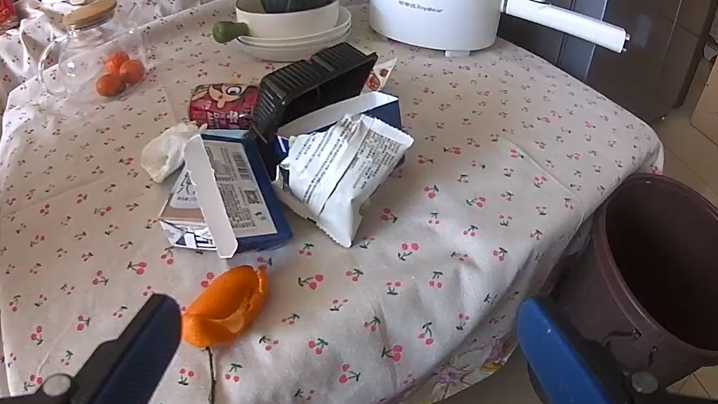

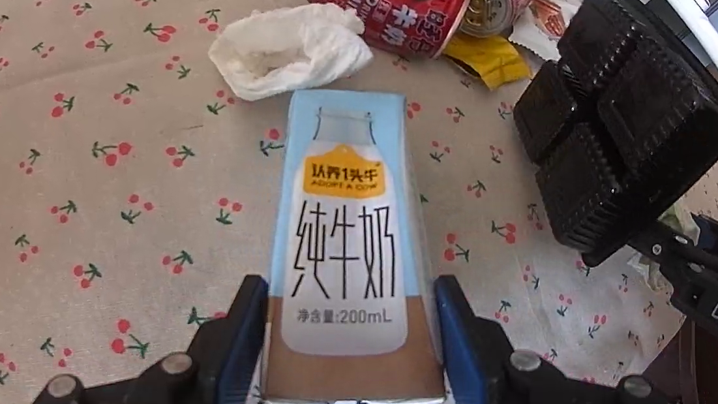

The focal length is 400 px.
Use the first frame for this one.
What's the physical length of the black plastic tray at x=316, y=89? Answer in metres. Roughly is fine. Roughly 0.11 m at its longest.
